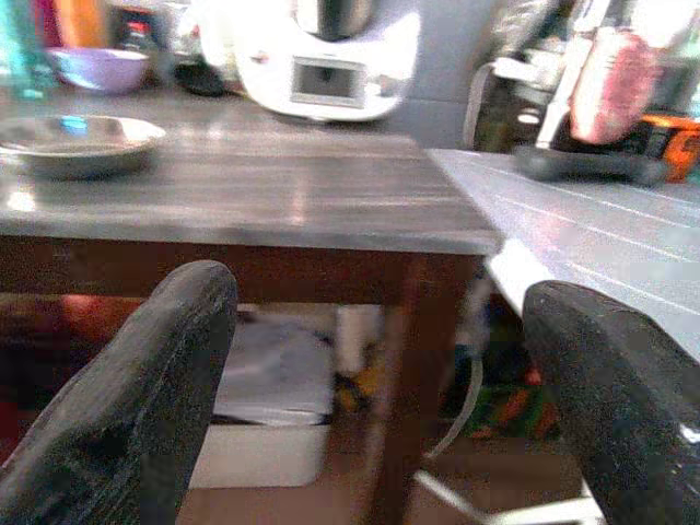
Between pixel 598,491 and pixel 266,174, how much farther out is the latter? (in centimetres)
39.7 centimetres

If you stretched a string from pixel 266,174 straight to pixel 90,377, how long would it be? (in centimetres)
42.6 centimetres

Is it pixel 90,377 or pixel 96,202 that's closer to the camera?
pixel 90,377

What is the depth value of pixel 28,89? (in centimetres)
66.3 centimetres

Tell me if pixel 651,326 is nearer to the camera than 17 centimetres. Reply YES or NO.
YES

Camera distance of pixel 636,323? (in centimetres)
7.4 centimetres

